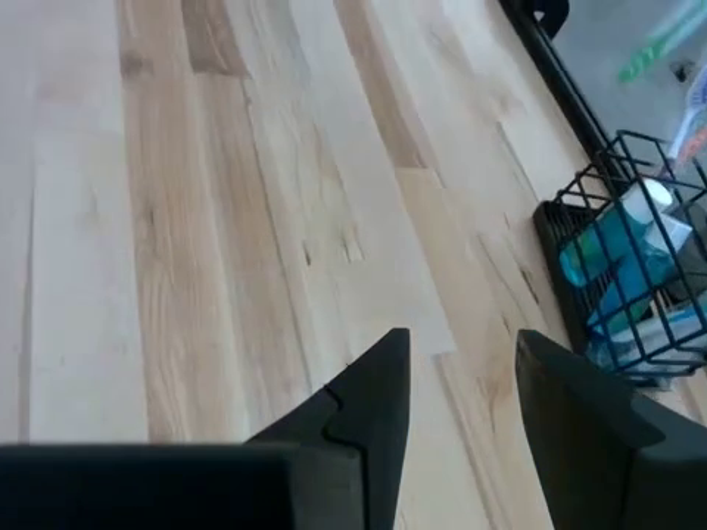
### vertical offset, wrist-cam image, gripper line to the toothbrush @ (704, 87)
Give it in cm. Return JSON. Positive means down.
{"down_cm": -5.6}

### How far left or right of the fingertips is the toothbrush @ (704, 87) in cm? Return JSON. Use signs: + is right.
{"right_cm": 17.8}

